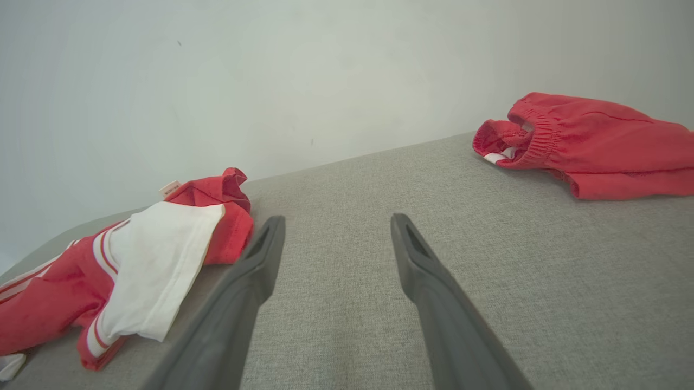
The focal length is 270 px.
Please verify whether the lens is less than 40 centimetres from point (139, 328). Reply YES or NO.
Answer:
YES
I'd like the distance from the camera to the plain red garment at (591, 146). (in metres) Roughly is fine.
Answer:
0.22
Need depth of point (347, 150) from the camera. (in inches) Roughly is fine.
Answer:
23
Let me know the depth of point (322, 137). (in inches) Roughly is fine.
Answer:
23
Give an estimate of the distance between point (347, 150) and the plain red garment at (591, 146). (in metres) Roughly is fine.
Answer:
0.44
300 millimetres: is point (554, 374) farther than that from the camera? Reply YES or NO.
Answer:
NO
